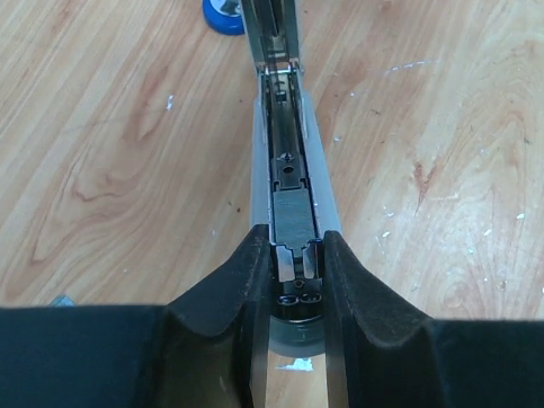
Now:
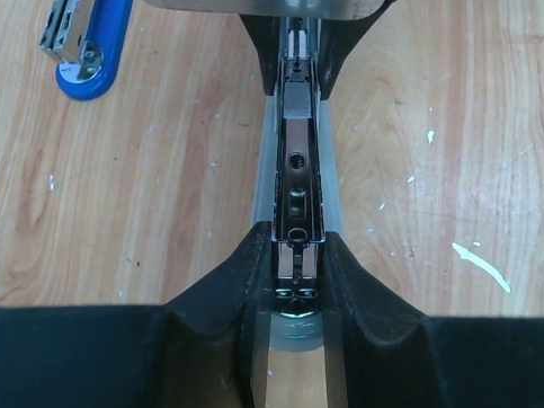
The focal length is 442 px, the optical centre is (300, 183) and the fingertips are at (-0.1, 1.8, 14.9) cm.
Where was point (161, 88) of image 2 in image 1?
[303, 48]
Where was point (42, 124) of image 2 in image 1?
[173, 42]
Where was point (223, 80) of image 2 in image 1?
[366, 62]
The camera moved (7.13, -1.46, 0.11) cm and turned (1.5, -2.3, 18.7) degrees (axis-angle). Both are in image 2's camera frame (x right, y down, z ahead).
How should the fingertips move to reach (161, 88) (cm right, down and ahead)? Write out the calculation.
Match in image 1: (303, 48)
Lens distortion: small
Without the rotation = (303, 48) rotated by (-1.5, 2.3, -18.7) degrees = (279, 64)
Shift in x = 279 − 161 = 118 px
Pixels from centre = 279 − 300 = -21 px
Depth = (focal length × move right − pixels from centre × move ahead) ÷ shift = (442 × 7.13 − (-21) × 0.11) ÷ 118 = (3151.46 − (-2.31)) ÷ 118 = 3153.77 ÷ 118 = 26.7 cm
Right of the camera = (x − centre x) × depth ÷ focal length = (161 − 300) × 26.7 ÷ 442 = -8.4 cm
Down from the camera = (y − centre y) × depth ÷ focal length = (88 − 183) × 26.7 ÷ 442 = -5.7 cm
Offset = (right, down, depth) − fingertips = (-8.4, -5.7, 26.7) − (-0.1, 1.8, 14.9) = (-8.3, -7.5, 11.8) cm
Is that point where the fingertips would close? no
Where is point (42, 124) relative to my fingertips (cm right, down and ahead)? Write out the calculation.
Match in image 1: (173, 42)
Lens distortion: small
Without the rotation = (173, 42) rotated by (-1.5, 2.3, -18.7) degrees = (157, 100)
Shift in x = 157 − 42 = 115 px
Pixels from centre = 157 − 300 = -143 px
Depth = (focal length × move right − pixels from centre × move ahead) ÷ shift = (442 × 7.13 − (-143) × 0.11) ÷ 115 = (3151.46 − (-15.73)) ÷ 115 = 3167.19 ÷ 115 = 27.5 cm
Right of the camera ≈ -16.3 cm
Down from the camera ≈ -3.7 cm
Offset = (right, down, depth) − fingertips = (-16.3, -3.7, 27.5) − (-0.1, 1.8, 14.9) = (-16.2, -5.5, 12.6) cm
Is that point where the fingertips would close? no
